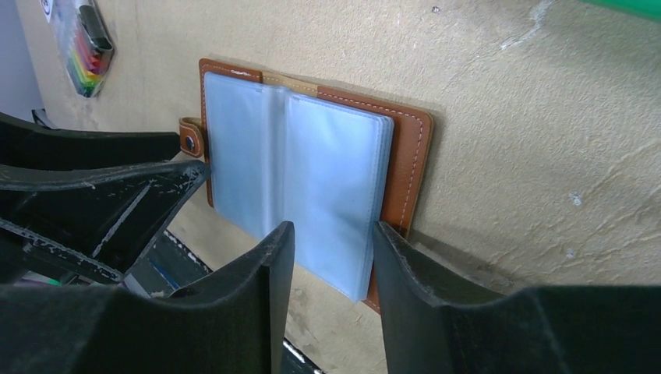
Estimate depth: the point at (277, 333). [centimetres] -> About 10.3 cm.
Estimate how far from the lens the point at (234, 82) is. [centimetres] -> About 18.5 cm.
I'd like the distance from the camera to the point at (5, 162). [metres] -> About 0.202 m.
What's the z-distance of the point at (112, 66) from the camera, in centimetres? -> About 31.5 cm.
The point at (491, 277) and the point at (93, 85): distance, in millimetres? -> About 400 mm.
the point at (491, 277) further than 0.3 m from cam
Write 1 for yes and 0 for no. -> 0
